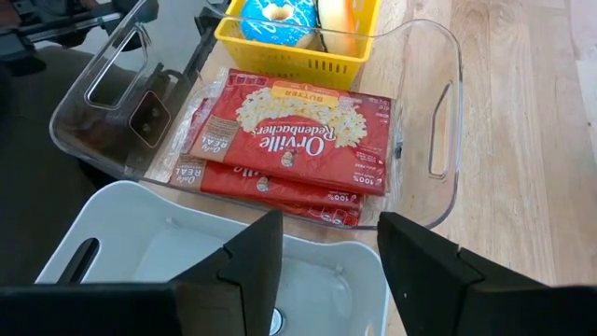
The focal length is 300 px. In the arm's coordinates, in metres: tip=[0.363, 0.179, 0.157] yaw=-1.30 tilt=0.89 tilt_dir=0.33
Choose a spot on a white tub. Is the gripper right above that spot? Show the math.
White tub: pixel (177, 252)
Where the gripper would land: (326, 288)
Error right in the picture ≈ -0.124 m
Error up in the picture ≈ 0.028 m
Picture right, in the arm's axes = (cos(yaw), sin(yaw)) = (cos(-1.30), sin(-1.30)) = (0.267, -0.964)
Picture up, in the arm's axes = (-sin(yaw), cos(yaw)) = (0.964, 0.267)
Move = error right × picture right + error up × picture up = -0.124 × (0.267, -0.964) + 0.028 × (0.964, 0.267) = (-0.006, 0.127) m
Target = tip + move = (0.363, 0.179) + (-0.006, 0.127) = (0.357, 0.306) m
Distance to move = √((-0.006)² + 0.127²) = 0.127 m
Lined up (within 0.02 m)? 0.127 ≥ 0.02, so no
